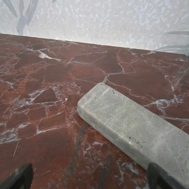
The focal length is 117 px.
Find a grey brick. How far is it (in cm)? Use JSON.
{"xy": [133, 126], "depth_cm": 15.9}
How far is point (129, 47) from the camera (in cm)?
41.6
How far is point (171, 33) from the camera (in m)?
0.375
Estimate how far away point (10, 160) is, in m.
0.154
